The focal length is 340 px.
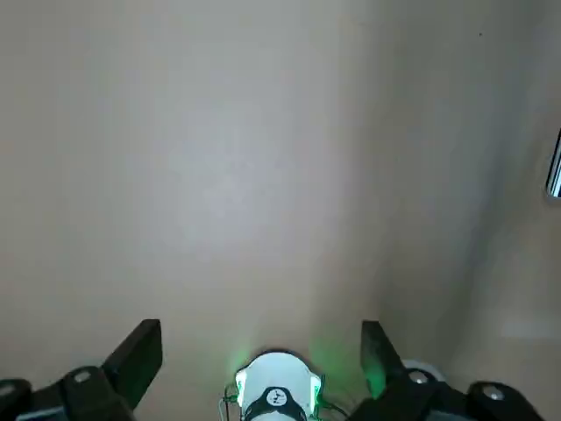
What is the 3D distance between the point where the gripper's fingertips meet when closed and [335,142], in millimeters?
483

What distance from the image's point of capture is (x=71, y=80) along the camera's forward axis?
1.895 ft

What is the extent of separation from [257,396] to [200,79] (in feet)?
1.97

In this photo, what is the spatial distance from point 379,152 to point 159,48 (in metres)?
0.41

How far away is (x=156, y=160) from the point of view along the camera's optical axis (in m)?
0.61

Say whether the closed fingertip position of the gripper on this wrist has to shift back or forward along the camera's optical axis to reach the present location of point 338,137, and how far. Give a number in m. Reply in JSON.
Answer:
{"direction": "forward", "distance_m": 0.435}

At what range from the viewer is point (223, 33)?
547 mm

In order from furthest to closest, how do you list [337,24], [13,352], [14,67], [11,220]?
[13,352], [11,220], [14,67], [337,24]

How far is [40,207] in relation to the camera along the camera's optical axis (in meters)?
0.65

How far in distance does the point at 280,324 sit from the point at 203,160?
14.51 inches

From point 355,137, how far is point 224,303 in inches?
16.45

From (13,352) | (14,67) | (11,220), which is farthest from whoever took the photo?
(13,352)

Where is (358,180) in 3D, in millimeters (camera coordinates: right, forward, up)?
(138, 612, 63)

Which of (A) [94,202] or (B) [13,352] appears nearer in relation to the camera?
(A) [94,202]

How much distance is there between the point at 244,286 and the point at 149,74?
1.397 feet

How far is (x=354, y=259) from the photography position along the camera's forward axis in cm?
66.0

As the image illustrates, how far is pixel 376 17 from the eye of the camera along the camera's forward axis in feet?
1.74

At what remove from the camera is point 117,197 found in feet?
2.10

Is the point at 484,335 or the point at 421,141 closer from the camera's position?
the point at 421,141

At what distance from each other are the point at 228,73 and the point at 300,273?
389 mm

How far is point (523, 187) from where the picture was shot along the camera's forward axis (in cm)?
60.5

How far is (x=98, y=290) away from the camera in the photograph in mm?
705

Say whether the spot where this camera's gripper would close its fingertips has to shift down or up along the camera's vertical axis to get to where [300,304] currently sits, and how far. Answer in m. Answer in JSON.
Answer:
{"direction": "down", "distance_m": 0.132}

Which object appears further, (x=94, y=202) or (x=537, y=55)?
(x=94, y=202)

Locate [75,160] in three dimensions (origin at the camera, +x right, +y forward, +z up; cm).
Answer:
(-37.9, 62.1, 10.2)

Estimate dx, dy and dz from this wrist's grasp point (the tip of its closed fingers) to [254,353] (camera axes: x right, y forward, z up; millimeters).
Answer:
(-51, 582, -249)

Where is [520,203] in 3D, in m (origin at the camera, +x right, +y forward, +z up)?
(0.434, 0.614, 0.022)
